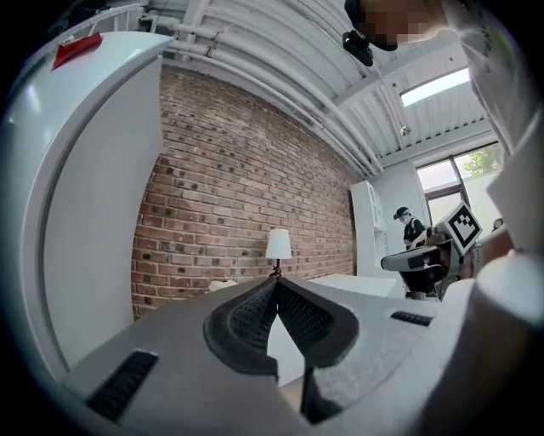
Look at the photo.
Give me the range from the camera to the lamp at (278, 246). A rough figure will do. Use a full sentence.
The camera is separated from the lamp at (278, 246) by 71 centimetres.
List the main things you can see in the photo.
Gripper fingers, lamp, brick wall, white furniture, ceiling pipes, windows, people
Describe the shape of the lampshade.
The lampshade is a slightly tapered cylinder, a little narrower at the top.
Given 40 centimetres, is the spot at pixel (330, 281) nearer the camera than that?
no
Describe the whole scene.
A wide-angle view looks past dark gripper fingers into an indoor room with a brick wall and a white ceiling lined with pipes. A lamp stands near the wall, with white furniture around the room. A person leans in at the upper right, and another person in a dark cap is in the background near the windows.
